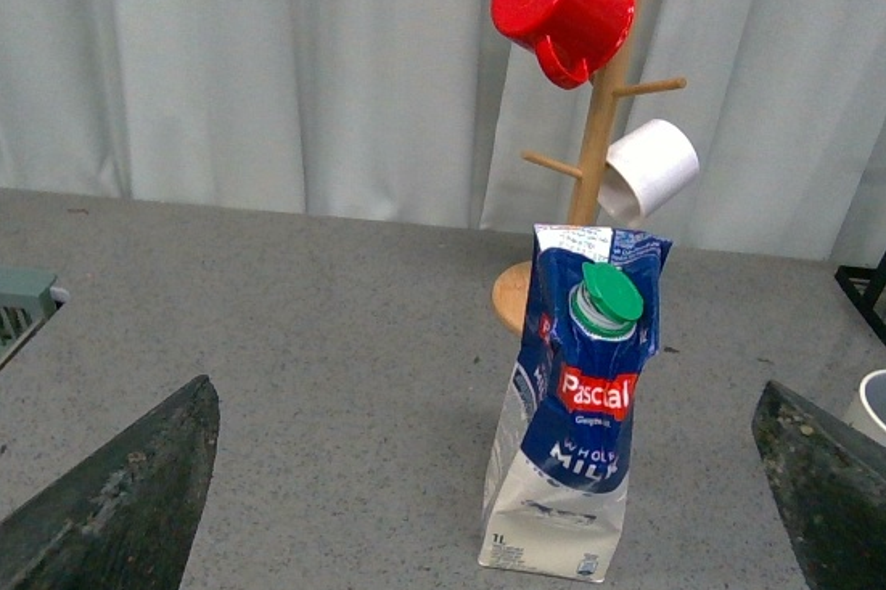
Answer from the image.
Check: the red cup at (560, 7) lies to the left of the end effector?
nope
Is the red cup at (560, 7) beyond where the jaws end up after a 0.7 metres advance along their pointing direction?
nope
